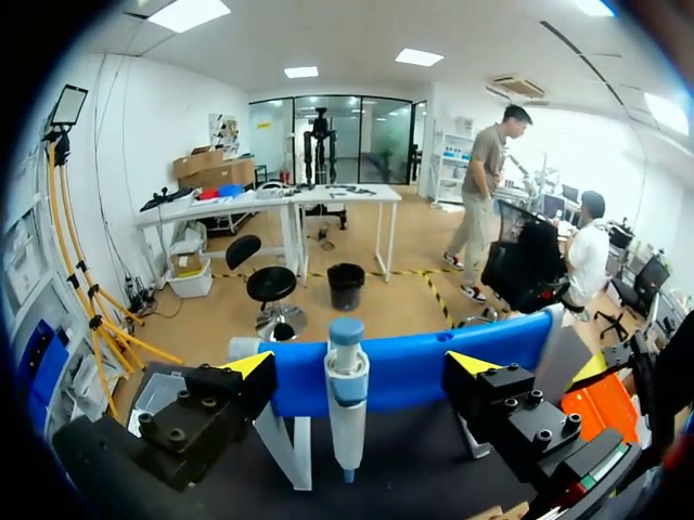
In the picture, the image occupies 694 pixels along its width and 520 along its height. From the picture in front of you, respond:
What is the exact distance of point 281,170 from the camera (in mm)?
4974

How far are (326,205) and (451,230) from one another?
70.02 inches

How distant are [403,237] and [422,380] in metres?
2.71

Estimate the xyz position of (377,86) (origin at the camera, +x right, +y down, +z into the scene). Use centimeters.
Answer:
(46.1, -428.0, 403.5)

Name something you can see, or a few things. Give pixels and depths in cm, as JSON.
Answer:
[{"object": "upright pipette", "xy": [347, 406], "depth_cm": 11.7}]

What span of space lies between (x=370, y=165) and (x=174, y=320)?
5146 millimetres

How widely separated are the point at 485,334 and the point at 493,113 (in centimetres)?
539.8

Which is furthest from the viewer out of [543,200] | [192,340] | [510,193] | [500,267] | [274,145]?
[274,145]

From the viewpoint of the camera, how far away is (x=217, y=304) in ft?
5.37

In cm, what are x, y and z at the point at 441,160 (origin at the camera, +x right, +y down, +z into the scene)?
(153.3, -201.6, 366.6)

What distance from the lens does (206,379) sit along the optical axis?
2.41 inches

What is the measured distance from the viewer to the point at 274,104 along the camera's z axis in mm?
4120

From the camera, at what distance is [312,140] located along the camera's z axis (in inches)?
101.48

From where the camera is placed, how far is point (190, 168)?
2026 millimetres

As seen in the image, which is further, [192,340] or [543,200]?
[543,200]

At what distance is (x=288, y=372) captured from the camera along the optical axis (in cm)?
14.3

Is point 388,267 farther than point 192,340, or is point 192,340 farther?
point 388,267

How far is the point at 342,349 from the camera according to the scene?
0.11m
